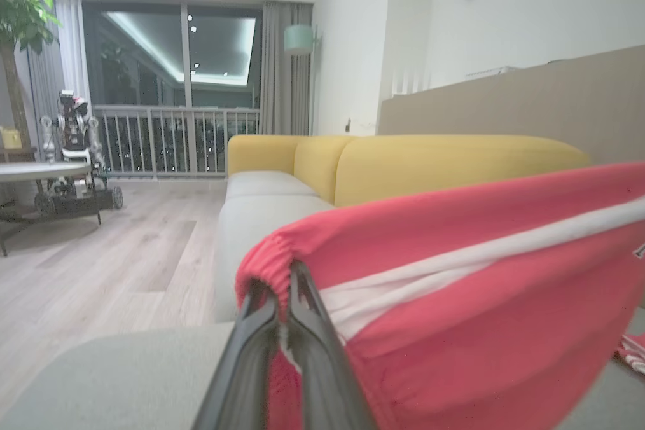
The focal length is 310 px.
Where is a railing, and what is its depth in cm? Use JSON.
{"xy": [163, 140], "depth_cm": 347.8}
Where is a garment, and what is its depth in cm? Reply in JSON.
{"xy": [482, 278], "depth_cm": 12.7}
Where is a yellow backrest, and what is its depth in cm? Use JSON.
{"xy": [392, 166], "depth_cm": 111.0}
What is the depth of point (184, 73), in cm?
342.2
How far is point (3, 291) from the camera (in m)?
1.289
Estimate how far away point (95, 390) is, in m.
0.367
